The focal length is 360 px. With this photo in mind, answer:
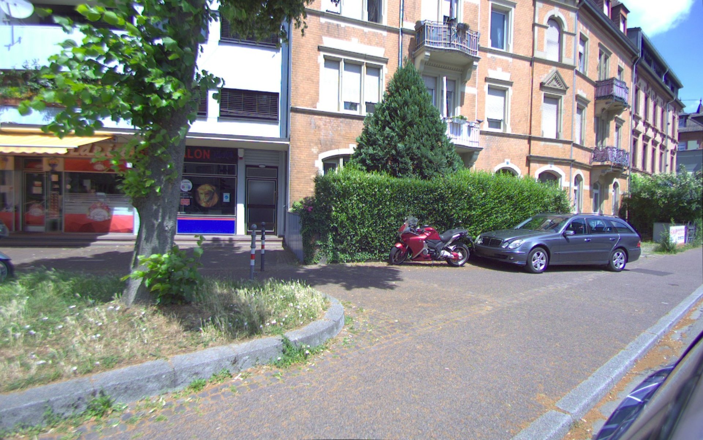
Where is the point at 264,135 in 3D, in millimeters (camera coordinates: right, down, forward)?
(-3061, -2870, 13448)

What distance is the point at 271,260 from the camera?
944cm

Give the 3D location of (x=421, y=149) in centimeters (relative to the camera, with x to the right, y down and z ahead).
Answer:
(212, -182, 1030)

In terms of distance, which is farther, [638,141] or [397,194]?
[638,141]

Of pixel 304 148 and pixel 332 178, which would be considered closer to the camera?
pixel 332 178

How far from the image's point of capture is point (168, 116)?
12.5 ft

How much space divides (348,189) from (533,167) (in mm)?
11184

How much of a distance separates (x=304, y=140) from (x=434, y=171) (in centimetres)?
494

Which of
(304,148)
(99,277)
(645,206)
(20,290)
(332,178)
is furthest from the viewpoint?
(645,206)

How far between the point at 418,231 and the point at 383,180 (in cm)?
150

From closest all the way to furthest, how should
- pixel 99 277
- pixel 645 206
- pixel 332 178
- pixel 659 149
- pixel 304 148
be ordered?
pixel 99 277
pixel 332 178
pixel 304 148
pixel 645 206
pixel 659 149

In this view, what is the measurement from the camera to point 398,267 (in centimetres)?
846

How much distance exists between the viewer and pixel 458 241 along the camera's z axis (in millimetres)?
9155

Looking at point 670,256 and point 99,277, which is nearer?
point 99,277

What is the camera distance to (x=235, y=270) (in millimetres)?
8007

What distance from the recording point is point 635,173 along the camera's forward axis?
23450mm

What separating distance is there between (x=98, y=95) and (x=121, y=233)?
426 inches

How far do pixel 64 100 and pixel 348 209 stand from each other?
6.46 metres

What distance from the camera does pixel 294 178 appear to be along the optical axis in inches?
499

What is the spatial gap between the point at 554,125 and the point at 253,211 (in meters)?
14.1

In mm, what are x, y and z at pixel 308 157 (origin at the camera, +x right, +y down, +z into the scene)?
(-1370, -1980, 12863)

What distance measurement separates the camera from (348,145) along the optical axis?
13.3m

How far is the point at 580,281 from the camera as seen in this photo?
7.78 metres
